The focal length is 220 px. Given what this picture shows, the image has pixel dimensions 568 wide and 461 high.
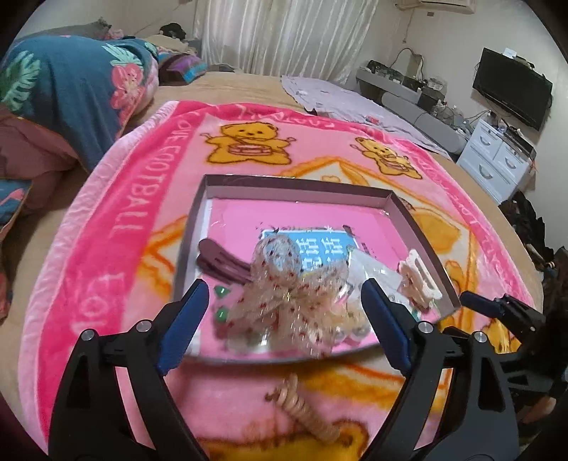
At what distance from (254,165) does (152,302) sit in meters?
0.278

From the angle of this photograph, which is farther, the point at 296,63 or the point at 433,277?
the point at 296,63

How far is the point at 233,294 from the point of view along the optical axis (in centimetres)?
16.8

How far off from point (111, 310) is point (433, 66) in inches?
117.72

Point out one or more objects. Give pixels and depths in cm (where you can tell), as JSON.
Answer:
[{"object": "blue packet", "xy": [312, 245], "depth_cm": 26.3}, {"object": "dark red hair clip", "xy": [220, 264], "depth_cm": 20.8}, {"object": "folded floral quilt", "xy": [71, 92]}, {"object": "coiled beige hair tie", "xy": [305, 411]}, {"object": "sheer spotted bow", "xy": [291, 301], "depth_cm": 16.1}, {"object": "shallow tray", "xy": [295, 187], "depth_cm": 31.0}]

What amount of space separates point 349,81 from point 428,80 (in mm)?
1119

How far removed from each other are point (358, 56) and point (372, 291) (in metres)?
3.145

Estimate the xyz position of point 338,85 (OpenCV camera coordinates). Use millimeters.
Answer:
(720, -1841, 2382)

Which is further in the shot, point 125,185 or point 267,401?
point 125,185

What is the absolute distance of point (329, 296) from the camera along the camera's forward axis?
17.0cm

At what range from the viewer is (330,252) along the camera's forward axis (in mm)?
258

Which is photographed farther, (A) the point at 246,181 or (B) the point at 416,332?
(A) the point at 246,181

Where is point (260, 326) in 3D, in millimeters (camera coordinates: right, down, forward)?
(-17, 73, 147)

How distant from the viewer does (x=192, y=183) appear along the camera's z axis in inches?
12.32

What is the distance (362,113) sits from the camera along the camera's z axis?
82.5 cm

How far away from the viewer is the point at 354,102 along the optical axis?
1072mm

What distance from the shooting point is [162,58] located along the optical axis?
76.9 cm

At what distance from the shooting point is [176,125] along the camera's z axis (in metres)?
0.425
